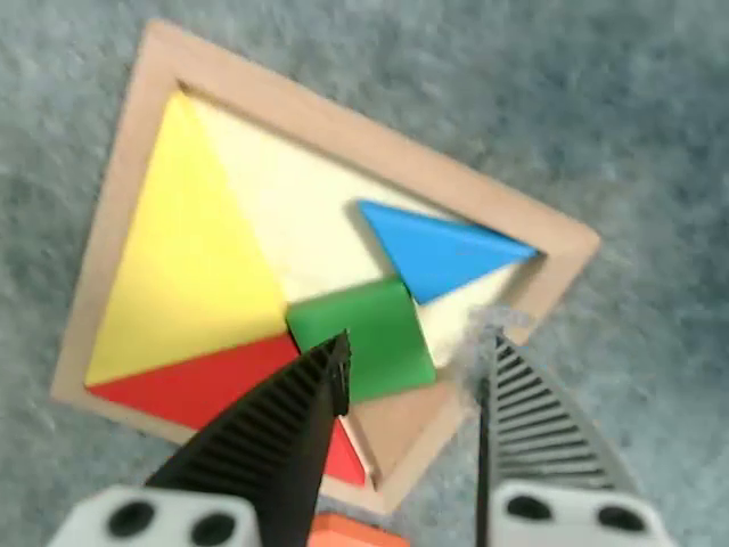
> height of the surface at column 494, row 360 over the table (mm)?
43
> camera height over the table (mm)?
133
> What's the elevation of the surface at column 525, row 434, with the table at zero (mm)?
66
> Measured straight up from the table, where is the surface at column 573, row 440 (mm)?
68
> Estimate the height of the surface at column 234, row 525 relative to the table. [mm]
85
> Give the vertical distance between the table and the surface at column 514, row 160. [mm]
0
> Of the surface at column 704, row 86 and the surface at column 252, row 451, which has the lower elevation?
surface at column 704, row 86
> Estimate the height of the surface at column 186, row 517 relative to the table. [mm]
85
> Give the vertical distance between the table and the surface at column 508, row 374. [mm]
49
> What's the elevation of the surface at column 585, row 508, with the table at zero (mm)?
83
